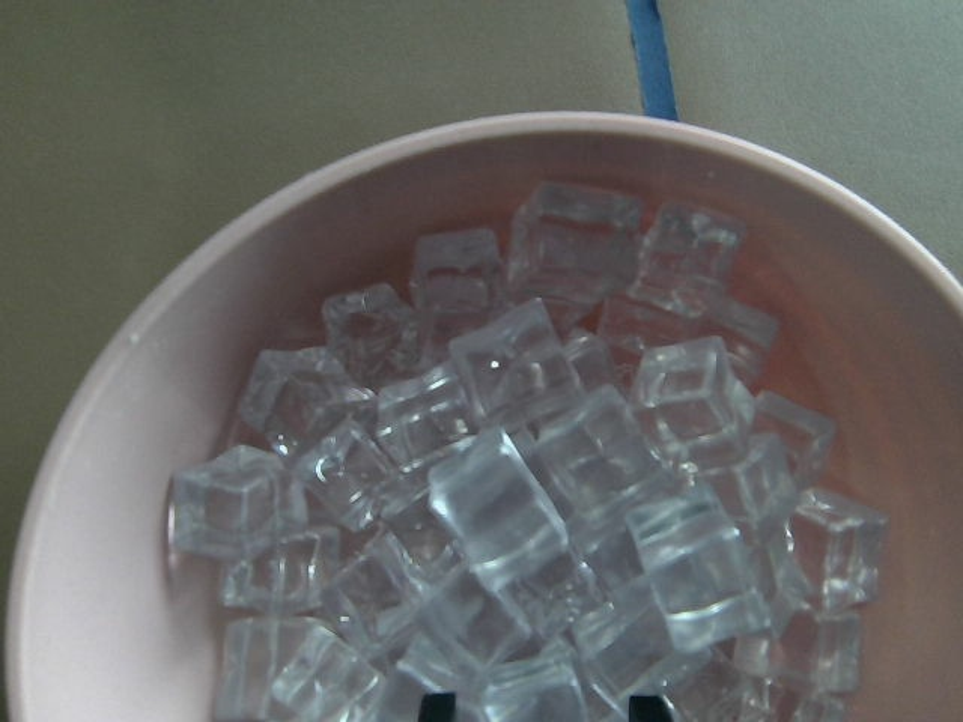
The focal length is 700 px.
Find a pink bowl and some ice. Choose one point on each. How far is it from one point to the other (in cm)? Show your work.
Pink bowl: at (112, 630), depth: about 14.6 cm
Ice: at (235, 503), depth: about 16.3 cm
Offset in the image plane: about 3.1 cm
Depth offset = 16.3 - 14.6 = 1.7 cm
Distance = sqrt(offset in the image plane^2 + depth offset^2) = sqrt(3.1^2 + 1.7^2) = 3.5 cm
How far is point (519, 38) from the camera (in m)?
0.21
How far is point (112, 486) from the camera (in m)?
0.14
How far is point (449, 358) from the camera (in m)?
0.17
